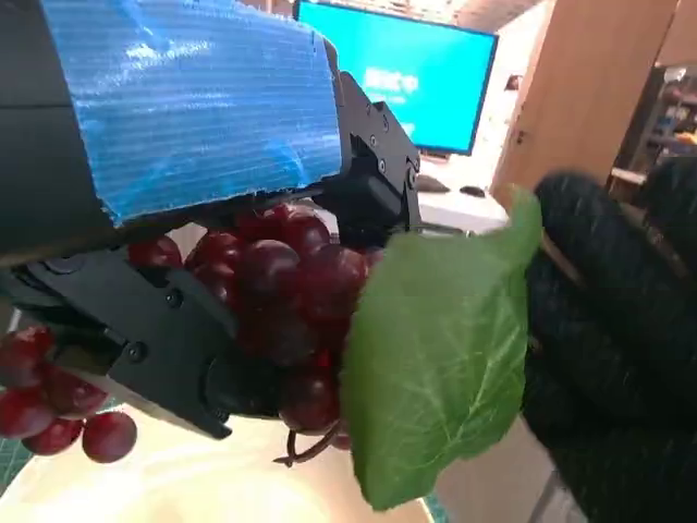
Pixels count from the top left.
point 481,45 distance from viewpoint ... 119.3 cm
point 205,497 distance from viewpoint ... 28.7 cm
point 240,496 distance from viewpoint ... 29.4 cm
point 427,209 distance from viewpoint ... 122.6 cm
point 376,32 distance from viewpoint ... 118.0 cm
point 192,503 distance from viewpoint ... 28.2 cm
